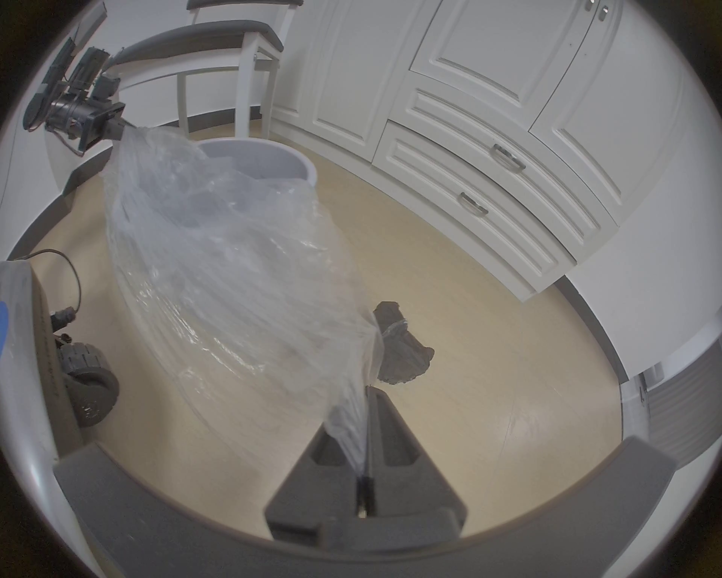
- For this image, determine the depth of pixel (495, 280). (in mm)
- 648 millimetres
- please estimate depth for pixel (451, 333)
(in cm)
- 44 centimetres
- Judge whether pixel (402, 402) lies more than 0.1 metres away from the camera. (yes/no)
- yes
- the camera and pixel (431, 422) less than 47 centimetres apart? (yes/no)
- yes
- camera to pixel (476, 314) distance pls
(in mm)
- 508 millimetres
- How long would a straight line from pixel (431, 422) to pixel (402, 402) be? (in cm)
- 7 centimetres
